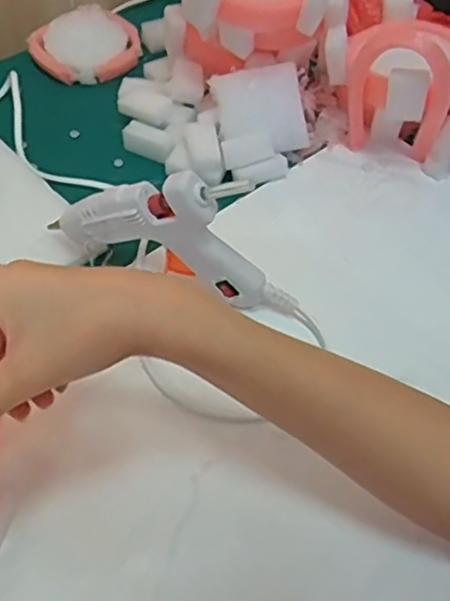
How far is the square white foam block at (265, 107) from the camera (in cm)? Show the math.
Opposite edges: (217, 119), (302, 104)
Physical size ≈ 7.3 cm
Size in the image = sqrt((302 - 217)^2 + (119 - 104)^2) = 86 px
Focal length ≈ 640 px
Depth = focal length * physical size / size in the image = 640 * 7.3 / 86 = 54.3 cm
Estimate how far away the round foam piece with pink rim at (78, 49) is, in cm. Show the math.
Opposite edges: (27, 43), (140, 43)
Physical size ≈ 11.2 cm
Size in the image = 140 - 27 = 113 px
Depth = focal length * physical size / size in the image = 640 * 11.2 / 113 = 63.4 cm
